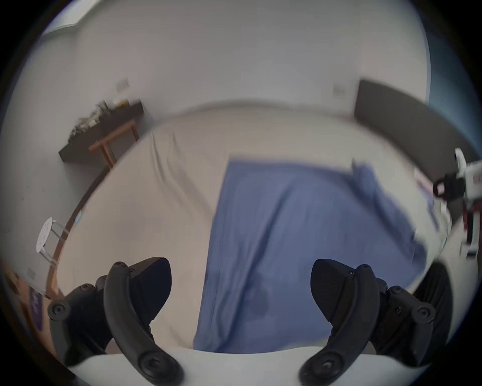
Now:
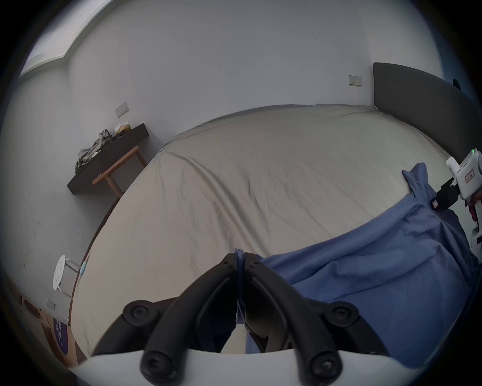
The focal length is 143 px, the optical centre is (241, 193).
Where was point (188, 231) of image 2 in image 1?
[181, 178]
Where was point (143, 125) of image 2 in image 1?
[140, 102]
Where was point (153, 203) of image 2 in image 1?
[152, 163]
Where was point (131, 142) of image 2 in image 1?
[128, 115]
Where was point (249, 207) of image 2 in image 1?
[224, 167]
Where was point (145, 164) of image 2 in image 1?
[137, 138]
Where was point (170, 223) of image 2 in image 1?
[167, 174]
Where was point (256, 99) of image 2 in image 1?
[245, 94]
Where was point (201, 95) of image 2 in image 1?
[198, 83]
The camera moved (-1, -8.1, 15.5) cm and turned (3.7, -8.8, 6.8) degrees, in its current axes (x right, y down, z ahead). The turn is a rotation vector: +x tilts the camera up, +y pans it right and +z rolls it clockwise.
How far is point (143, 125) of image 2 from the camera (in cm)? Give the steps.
Match in image 1: (140, 102)
Lens distortion: too large to triangulate
Estimated depth ≈ 103.7 cm
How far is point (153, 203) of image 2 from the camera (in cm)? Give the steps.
Match in image 1: (152, 163)
Lens distortion: too large to triangulate
Estimated depth ≈ 39.9 cm
